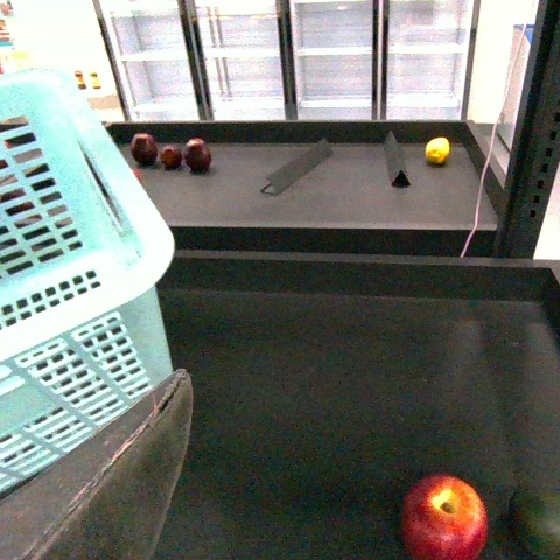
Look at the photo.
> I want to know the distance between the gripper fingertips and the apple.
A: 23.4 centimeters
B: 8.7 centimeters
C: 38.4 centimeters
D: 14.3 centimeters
C
